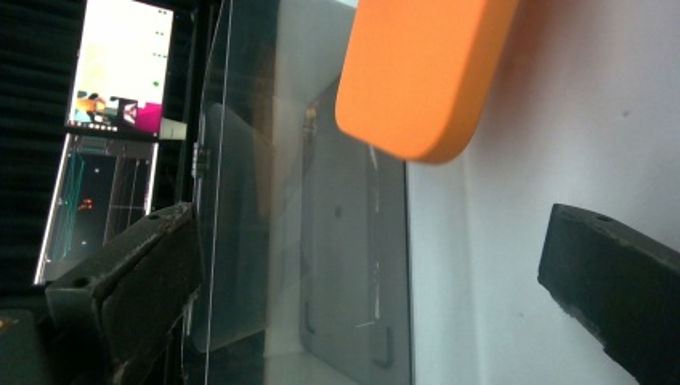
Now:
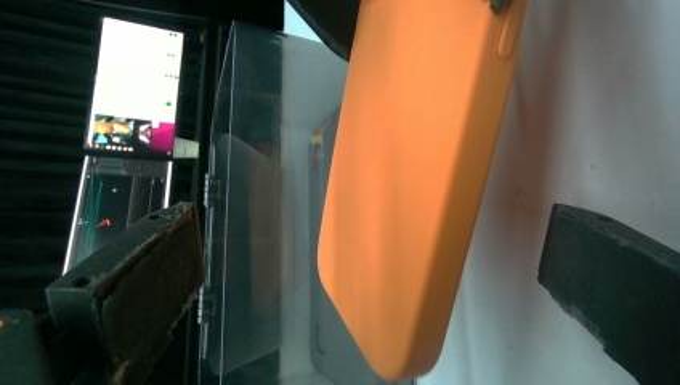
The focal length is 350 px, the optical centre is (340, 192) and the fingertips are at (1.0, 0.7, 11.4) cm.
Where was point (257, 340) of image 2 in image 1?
[243, 320]
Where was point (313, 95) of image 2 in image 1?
[310, 63]
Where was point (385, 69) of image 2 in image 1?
out of view
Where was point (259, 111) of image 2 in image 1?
[252, 84]
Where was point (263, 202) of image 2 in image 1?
[254, 179]
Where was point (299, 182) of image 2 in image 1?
[291, 161]
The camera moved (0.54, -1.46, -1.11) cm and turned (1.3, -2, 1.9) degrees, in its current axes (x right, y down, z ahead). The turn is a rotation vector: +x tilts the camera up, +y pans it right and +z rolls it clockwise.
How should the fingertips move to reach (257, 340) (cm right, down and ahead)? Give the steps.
Same point in image 1: (243, 320)
Lens distortion: small, but the point shifts too little to triangulate reliably
Estimated depth ≈ 32.4 cm
Right of the camera = (x − centre x) × depth ÷ focal length = (257 − 340) × 32.4 ÷ 350 = -7.7 cm
Down from the camera = (y − centre y) × depth ÷ focal length = (340 − 192) × 32.4 ÷ 350 = 13.7 cm
From the fingertips = (right, down, depth) − fingertips = (-7.7, 13.7, 32.4) − (1.0, 0.7, 11.4) = (-8.7, 13.0, 21.0) cm
Between the fingers? no
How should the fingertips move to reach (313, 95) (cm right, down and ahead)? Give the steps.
Same point in image 1: (310, 63)
Lens distortion: small
Without the rotation = (310, 63) rotated by (-1.3, 2, -1.9) degrees = (318, 73)
Shift in y = 73 − 95 = -22 px
Pixels from centre = 73 − 192 = -119 px
Depth = (focal length × move down − pixels from centre × move ahead) ÷ shift = (350 × (-1.46) − (-119) × (-1.11)) ÷ (-22) = (-511 − 132.09) ÷ (-22) = -643.09 ÷ (-22) = 29.2 cm
Right of the camera = (x − centre x) × depth ÷ focal length = (313 − 340) × 29.2 ÷ 350 = -2.3 cm
Down from the camera = (y − centre y) × depth ÷ focal length = (95 − 192) × 29.2 ÷ 350 = -8.1 cm
From the fingertips = (right, down, depth) − fingertips = (-2.3, -8.1, 29.2) − (1.0, 0.7, 11.4) = (-3.3, -8.8, 17.8) cm
Between the fingers? no
